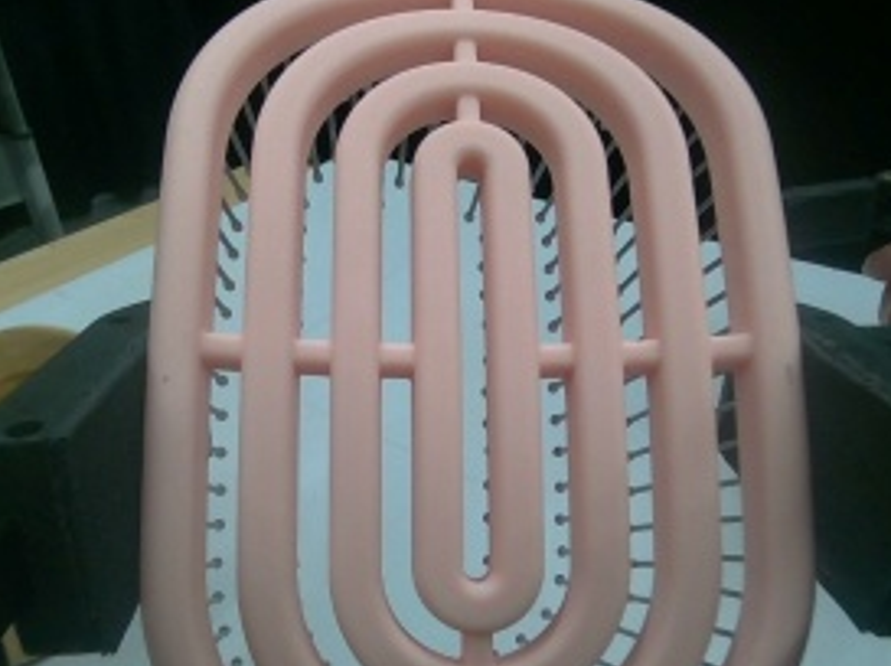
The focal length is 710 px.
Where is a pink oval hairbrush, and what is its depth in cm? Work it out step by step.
Location: (517, 217)
Edge pixels: (151, 385), (797, 385)
Size in the image = 797 - 151 = 646 px
Physical size: about 7.2 cm
Depth = focal length * physical size / size in the image = 710 * 7.2 / 646 = 7.9 cm
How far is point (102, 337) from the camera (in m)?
0.08
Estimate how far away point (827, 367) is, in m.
0.08
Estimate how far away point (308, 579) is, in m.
0.25
